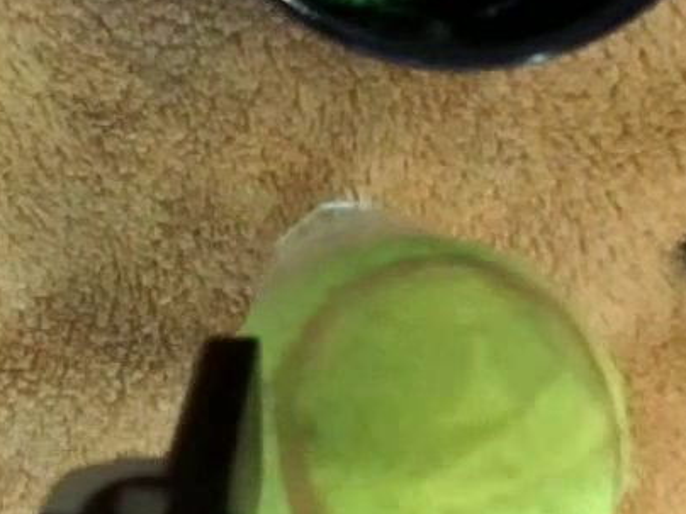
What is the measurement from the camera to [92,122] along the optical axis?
256 mm

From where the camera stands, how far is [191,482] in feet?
0.40

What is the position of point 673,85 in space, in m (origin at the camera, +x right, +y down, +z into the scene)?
(0.069, -0.036, 0.261)

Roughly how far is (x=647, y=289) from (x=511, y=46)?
4.65 inches

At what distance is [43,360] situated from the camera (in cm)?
27.0

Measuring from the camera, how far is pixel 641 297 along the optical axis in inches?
10.76

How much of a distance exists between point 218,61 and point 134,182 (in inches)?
1.21

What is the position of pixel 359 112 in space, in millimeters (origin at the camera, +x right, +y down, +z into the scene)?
(3, -30, 257)

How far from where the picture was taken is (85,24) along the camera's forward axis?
25.0 cm

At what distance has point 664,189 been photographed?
0.26 metres

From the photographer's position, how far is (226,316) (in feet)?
0.89

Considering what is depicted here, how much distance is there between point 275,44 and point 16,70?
2.06 inches

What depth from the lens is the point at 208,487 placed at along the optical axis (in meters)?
0.12

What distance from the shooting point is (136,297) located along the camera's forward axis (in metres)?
0.27

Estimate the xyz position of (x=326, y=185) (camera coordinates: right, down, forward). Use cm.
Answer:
(-0.3, -1.5, 26.2)
